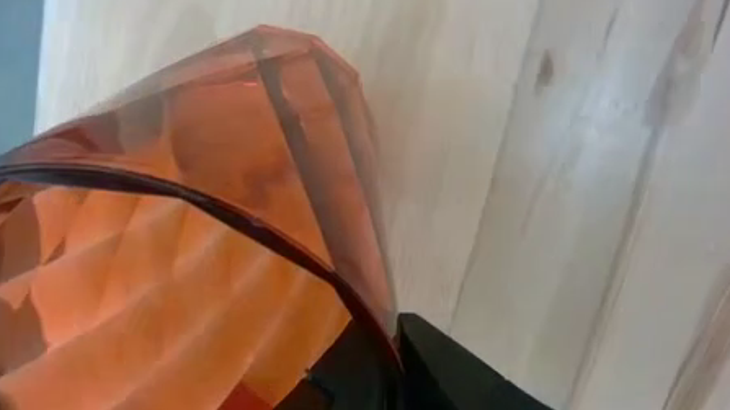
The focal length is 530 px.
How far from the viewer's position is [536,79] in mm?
333

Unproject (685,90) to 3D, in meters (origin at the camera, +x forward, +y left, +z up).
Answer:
(0.319, -0.185, 0.066)

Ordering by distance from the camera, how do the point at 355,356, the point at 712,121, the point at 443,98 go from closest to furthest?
1. the point at 355,356
2. the point at 443,98
3. the point at 712,121

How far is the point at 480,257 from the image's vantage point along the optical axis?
1.152 ft

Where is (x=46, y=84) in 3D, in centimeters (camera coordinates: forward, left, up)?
(22.8, 14.0, 5.3)

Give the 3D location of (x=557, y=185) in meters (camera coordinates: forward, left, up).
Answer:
(0.337, -0.119, 0.012)

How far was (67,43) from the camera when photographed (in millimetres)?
224

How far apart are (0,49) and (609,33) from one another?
1.507 m

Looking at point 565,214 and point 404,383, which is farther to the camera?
point 565,214

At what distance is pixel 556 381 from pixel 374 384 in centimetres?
32.1

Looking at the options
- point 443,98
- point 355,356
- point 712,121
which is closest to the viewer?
point 355,356

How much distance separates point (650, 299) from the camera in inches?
13.18

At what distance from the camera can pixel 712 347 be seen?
1.086ft

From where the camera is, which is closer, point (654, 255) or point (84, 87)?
point (84, 87)

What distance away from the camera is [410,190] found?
8.04 inches

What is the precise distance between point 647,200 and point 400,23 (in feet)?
0.704

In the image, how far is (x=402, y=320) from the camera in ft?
0.321

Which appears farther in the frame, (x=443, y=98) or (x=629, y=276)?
(x=629, y=276)

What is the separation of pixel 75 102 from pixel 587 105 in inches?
10.99

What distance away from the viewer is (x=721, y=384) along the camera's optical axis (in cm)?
33.2

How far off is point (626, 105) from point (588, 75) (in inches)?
1.11

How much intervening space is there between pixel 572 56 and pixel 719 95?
0.084m

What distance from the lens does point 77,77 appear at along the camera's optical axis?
0.738 feet
